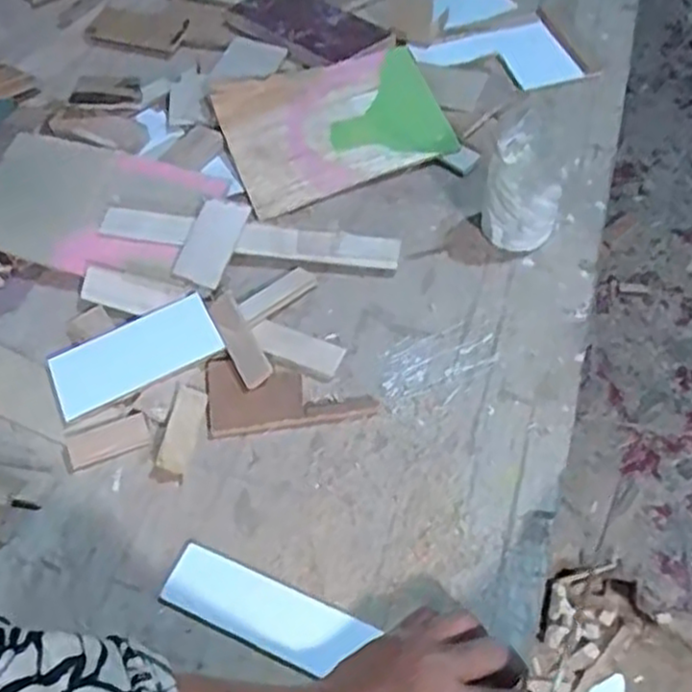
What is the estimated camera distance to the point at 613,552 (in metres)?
1.076

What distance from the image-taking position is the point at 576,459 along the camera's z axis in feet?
3.810

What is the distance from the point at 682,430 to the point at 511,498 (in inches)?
30.54

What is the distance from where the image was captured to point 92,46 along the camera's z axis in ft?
2.791

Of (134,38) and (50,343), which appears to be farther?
(134,38)

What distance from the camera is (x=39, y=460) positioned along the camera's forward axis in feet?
1.833

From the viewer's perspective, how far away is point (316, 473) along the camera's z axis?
553mm

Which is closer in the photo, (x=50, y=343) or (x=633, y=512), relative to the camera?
(x=50, y=343)

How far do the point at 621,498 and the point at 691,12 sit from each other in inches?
50.02

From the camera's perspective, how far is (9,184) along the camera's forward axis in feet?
2.280

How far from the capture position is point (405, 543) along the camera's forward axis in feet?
1.699

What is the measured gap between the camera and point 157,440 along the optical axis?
566 mm

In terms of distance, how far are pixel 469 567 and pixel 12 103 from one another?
64.6 cm

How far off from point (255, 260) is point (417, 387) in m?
0.188

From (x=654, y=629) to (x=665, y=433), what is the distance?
0.300m

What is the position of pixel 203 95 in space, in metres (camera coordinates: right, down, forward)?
(-0.150, -0.263, 0.772)

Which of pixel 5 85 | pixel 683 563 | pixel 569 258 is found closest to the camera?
pixel 569 258

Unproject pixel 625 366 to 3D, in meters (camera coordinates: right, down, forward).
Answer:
(0.476, 0.035, 1.254)

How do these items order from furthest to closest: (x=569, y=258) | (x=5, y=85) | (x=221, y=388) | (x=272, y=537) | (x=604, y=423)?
(x=604, y=423), (x=5, y=85), (x=569, y=258), (x=221, y=388), (x=272, y=537)

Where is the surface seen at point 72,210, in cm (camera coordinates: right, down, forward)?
(-25.3, -12.5, 67.9)

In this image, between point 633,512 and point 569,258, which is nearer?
point 569,258

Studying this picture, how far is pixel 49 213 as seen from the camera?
68.8cm

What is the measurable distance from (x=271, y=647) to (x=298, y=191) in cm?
41.1
